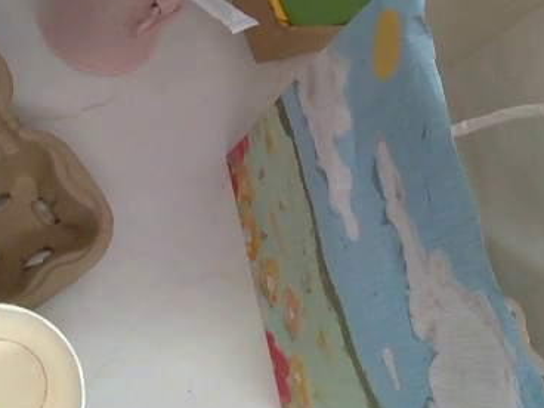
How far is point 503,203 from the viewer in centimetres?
36.4

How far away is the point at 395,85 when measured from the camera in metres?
0.244

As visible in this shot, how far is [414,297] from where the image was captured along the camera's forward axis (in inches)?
10.30

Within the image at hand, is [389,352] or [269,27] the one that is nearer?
[389,352]

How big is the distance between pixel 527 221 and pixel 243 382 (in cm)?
22.9

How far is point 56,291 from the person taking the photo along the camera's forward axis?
0.356 meters

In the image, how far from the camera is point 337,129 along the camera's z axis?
0.982 ft

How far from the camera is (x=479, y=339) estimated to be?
0.225 meters

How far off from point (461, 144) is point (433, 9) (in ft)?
0.430

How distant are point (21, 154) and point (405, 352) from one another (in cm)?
26.7

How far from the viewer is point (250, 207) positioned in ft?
1.441

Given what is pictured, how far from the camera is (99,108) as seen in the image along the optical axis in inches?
17.34

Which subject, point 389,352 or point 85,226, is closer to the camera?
point 389,352

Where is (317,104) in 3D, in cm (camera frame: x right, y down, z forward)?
(2.5, -5.5, 31.7)

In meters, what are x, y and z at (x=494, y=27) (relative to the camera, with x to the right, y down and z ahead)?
(0.122, -0.097, 0.315)

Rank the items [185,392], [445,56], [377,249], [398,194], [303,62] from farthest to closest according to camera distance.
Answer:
[303,62] → [185,392] → [445,56] → [377,249] → [398,194]

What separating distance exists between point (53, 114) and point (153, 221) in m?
0.107
